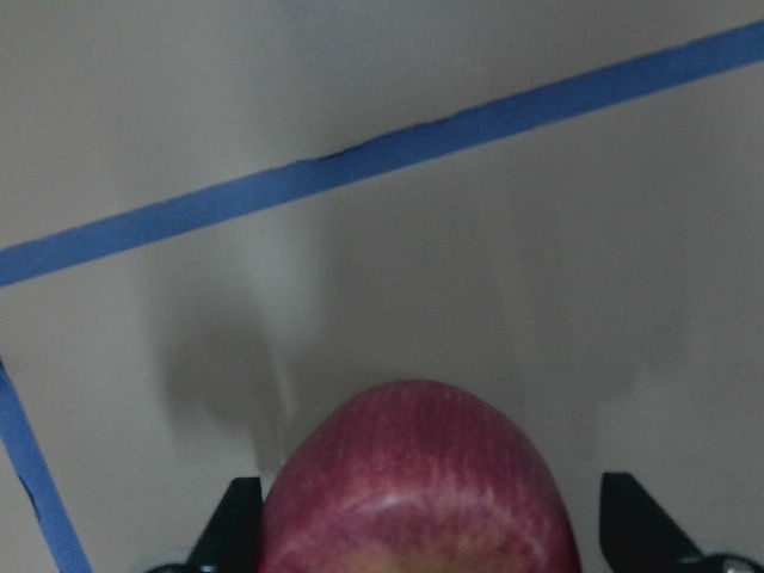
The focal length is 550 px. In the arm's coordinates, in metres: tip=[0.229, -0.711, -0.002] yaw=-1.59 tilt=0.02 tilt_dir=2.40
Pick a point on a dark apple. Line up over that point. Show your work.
Dark apple: pixel (418, 480)
Spot straight below the gripper: (428, 487)
Error right in the picture ≈ -0.004 m
Error up in the picture ≈ 0.019 m
Picture right, in the arm's axes = (cos(yaw), sin(yaw)) = (cos(-1.59), sin(-1.59)) = (-0.019, -1.000)
Picture up, in the arm's axes = (-sin(yaw), cos(yaw)) = (1.000, -0.019)
Move = error right × picture right + error up × picture up = -0.004 × (-0.019, -1.000) + 0.019 × (1.000, -0.019) = (0.019, 0.004) m
Goal = tip + move = (0.229, -0.711) + (0.019, 0.004) = (0.248, -0.707) m
Length of the move = √(0.019² + 0.004²) = 0.019 m
Lined up to begin with (within 0.02 m)? 0.019 < 0.02, so yes
